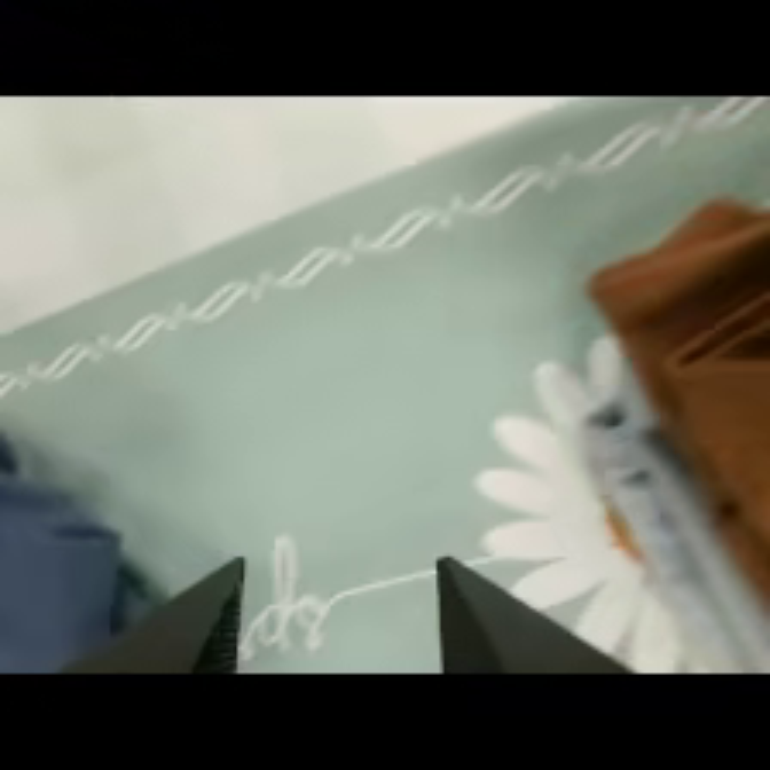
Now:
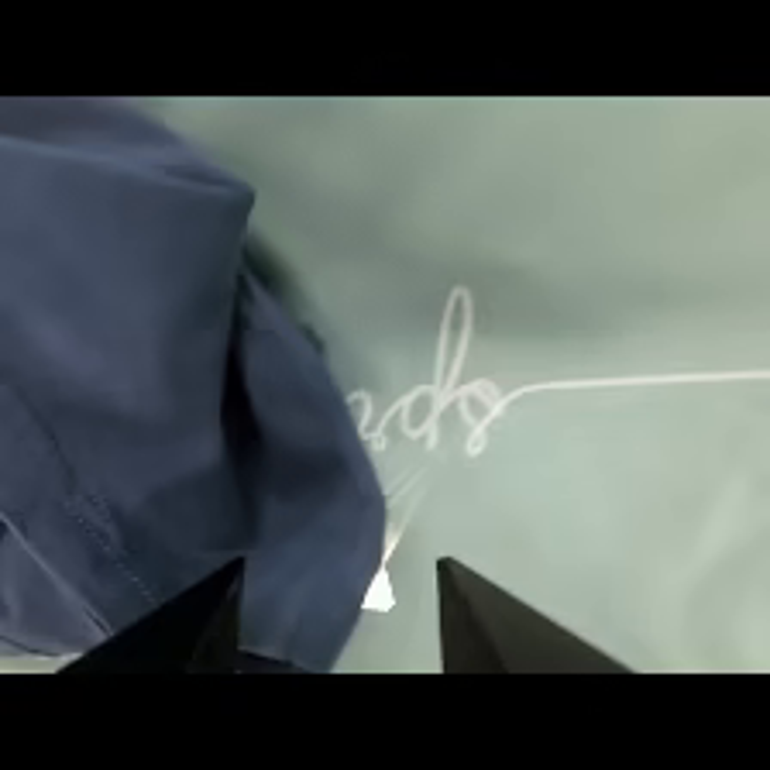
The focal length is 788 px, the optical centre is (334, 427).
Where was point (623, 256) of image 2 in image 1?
[397, 485]
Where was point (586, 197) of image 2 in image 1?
[366, 453]
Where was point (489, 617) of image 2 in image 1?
on the gripper
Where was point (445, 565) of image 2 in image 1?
on the gripper
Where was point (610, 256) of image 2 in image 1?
[389, 486]
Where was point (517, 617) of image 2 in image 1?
on the gripper
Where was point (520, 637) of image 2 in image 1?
on the gripper
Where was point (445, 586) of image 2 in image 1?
on the gripper
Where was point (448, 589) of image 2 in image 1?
on the gripper
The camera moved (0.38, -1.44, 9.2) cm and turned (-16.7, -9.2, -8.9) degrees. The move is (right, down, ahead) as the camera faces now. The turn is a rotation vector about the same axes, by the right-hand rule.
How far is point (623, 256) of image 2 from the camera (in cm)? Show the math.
In image 1: (397, 485)
Lens distortion: small
Without the rotation = (397, 485) rotated by (16.7, 9.2, 8.9) degrees = (538, 271)
Disparity in x = 538 − 623 = -85 px
Pixels from centre = 538 − 334 = 204 px
Depth = (focal length × move right − pixels from centre × move ahead) ÷ disparity = (788 × 0.38 − 204 × 9.2) ÷ (-85) = (299.44 − 1876.8) ÷ (-85) = -1577.36 ÷ (-85) = 18.6 cm
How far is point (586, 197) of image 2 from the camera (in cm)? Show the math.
In image 1: (366, 453)
Lens distortion: small
Without the rotation = (366, 453) rotated by (16.7, 9.2, 8.9) degrees = (512, 233)
Disparity in x = 512 − 586 = -74 px
Pixels from centre = 512 − 334 = 178 px
Depth = (focal length × move right − pixels from centre × move ahead) ÷ disparity = (788 × 0.38 − 178 × 9.2) ÷ (-74) = (299.44 − 1637.6) ÷ (-74) = -1338.16 ÷ (-74) = 18.1 cm
